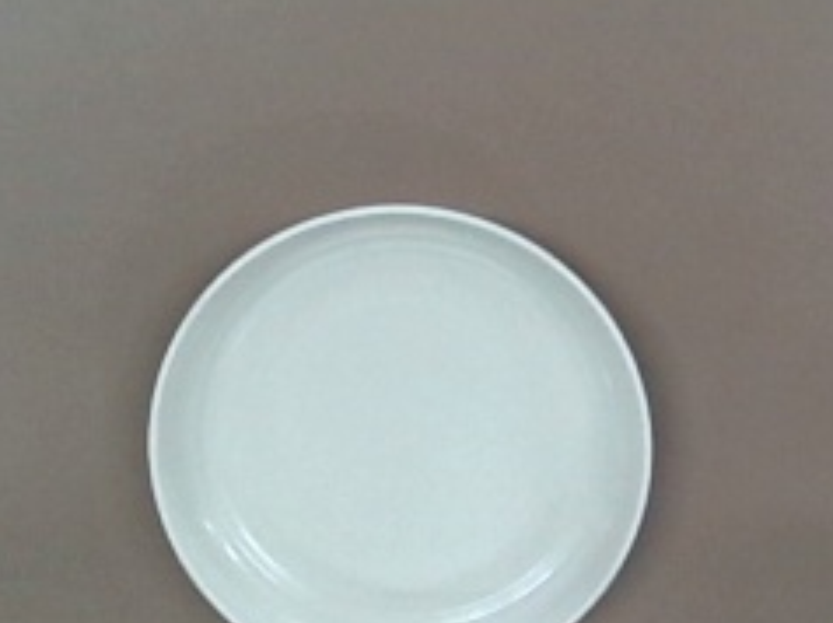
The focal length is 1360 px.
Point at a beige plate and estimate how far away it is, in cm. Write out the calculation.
Pixel: (400, 446)
Endpoints: (148, 448), (652, 448)
Apparent size = 652 − 148 = 504 px
Actual size ≈ 19.9 cm
Distance = focal length × actual size ÷ apparent size = 1360 × 19.9 ÷ 504 = 53.7 cm
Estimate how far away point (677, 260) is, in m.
0.54
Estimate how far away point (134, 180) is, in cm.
53.8
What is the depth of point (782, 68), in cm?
53.0
